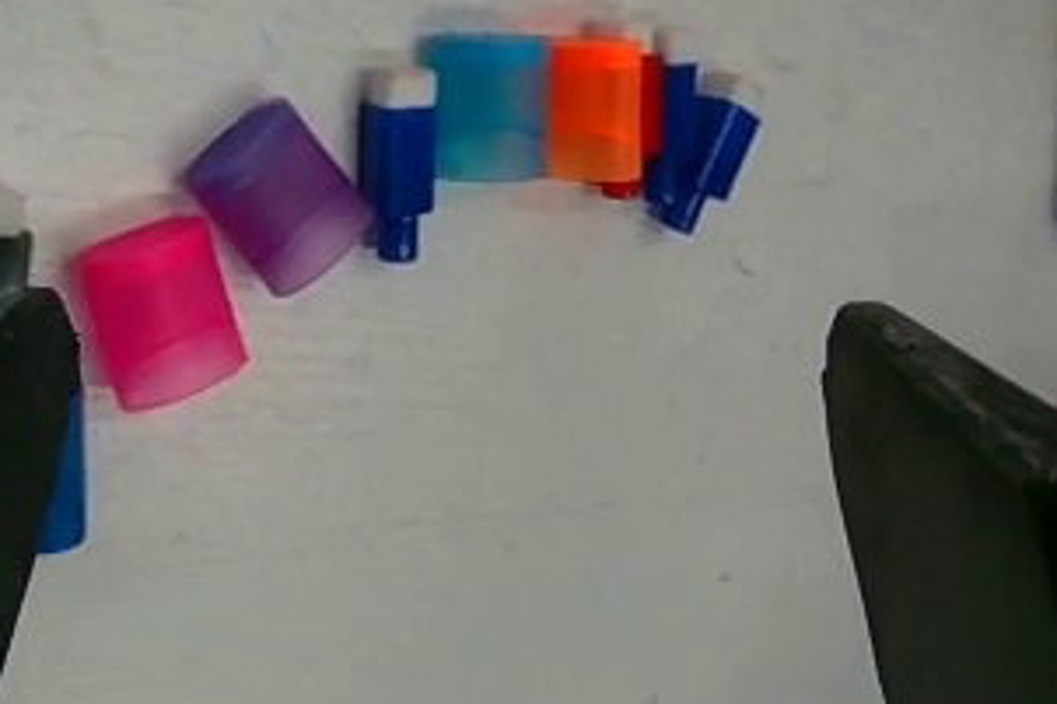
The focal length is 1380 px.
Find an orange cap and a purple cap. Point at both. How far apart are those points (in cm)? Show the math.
Orange cap: at (593, 71), depth ≈ 29.7 cm
Purple cap: at (264, 180), depth ≈ 26.1 cm
Difference in the image plane ≈ 6.9 cm
Depth difference = 29.7 − 26.1 = 3.6 cm
Total distance = √(difference in the image plane² + depth difference²) = √(6.9² + 3.6²) = 7.8 cm
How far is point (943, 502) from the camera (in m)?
0.11
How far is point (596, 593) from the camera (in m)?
0.35
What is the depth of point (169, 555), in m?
0.28
